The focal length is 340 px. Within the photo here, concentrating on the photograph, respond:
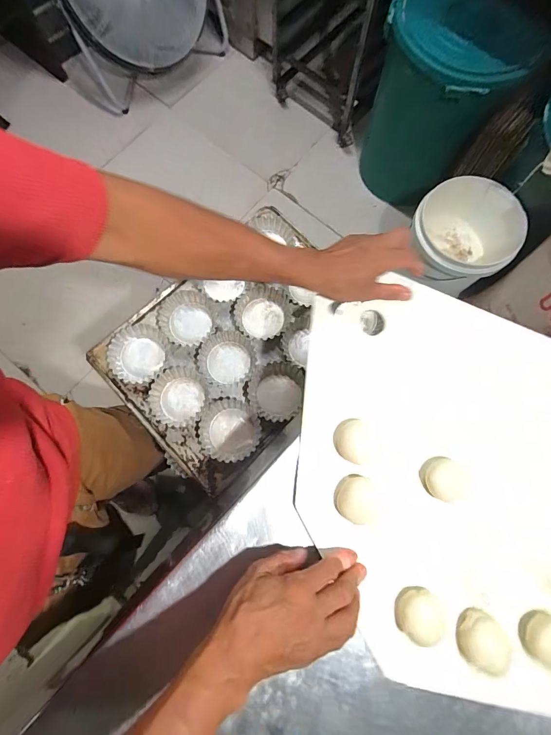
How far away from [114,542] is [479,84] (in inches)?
54.85

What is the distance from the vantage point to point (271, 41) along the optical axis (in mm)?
1517

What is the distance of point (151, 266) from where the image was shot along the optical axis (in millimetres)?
330

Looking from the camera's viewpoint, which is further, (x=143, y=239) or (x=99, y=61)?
(x=99, y=61)

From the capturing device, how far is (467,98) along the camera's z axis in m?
0.99

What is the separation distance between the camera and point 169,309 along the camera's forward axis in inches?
24.28

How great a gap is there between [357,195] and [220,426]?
4.198 ft

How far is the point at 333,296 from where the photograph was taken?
0.43 meters

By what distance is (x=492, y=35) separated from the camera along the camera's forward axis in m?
1.01

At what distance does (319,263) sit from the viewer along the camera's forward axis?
0.41m

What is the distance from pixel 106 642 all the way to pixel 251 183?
62.72 inches

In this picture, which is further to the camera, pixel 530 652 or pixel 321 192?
pixel 321 192

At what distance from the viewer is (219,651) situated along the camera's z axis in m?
0.29

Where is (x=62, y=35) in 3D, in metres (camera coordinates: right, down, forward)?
(-0.843, -1.314, 1.356)

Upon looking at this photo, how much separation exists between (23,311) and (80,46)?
107.3cm

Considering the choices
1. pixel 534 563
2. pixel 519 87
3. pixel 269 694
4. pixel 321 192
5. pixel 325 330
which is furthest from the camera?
pixel 321 192

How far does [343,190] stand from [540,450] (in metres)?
1.33

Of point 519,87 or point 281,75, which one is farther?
point 281,75

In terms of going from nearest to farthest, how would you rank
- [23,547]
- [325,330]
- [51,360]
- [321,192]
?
[23,547], [325,330], [51,360], [321,192]

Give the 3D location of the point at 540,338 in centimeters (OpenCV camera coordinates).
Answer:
(34.8, -3.9, 45.0)

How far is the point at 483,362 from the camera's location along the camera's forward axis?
1.553 feet

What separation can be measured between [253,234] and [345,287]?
0.427ft

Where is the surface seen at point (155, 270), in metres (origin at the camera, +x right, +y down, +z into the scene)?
(-0.119, -0.096, 0.340)
